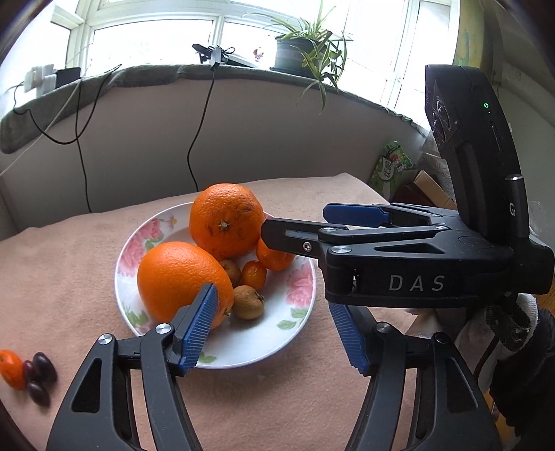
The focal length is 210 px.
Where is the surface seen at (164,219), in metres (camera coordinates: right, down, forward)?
(-0.116, -0.012, 0.205)

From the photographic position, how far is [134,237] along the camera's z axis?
17.5 cm

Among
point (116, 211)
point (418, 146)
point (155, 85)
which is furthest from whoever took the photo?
point (418, 146)

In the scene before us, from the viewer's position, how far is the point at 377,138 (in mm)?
655

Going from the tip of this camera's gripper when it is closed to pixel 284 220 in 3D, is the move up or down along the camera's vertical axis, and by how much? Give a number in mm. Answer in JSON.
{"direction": "up", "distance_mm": 40}

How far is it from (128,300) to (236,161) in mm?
381

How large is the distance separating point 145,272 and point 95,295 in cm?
9.6

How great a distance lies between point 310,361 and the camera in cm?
14.9

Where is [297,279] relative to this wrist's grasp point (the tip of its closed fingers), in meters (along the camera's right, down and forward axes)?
(0.022, 0.009, 0.056)

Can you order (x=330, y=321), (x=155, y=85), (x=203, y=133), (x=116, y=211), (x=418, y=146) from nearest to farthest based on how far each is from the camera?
(x=330, y=321) < (x=116, y=211) < (x=155, y=85) < (x=203, y=133) < (x=418, y=146)

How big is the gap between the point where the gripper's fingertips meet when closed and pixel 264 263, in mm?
53

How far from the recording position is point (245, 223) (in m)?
0.18

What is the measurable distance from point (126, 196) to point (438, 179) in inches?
52.24

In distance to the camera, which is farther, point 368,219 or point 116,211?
point 116,211

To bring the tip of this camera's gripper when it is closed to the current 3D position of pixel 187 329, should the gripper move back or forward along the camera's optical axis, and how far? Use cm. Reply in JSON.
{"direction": "back", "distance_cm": 5.4}

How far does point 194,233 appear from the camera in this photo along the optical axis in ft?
0.60

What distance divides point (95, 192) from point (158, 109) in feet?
0.67

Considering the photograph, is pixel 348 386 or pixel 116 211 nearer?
pixel 348 386

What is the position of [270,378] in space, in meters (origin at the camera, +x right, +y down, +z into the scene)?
(-0.002, 0.112, 0.133)

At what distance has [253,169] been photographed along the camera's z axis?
19.24 inches

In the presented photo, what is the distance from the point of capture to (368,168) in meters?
0.75

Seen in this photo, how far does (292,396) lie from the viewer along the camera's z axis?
123 millimetres

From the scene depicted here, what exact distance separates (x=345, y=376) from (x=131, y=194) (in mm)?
453

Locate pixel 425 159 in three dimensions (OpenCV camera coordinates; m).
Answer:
(0.828, -0.389, 0.896)

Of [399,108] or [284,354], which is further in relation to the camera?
[399,108]

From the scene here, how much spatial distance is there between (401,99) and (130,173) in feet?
7.21

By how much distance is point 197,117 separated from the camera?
0.34 metres
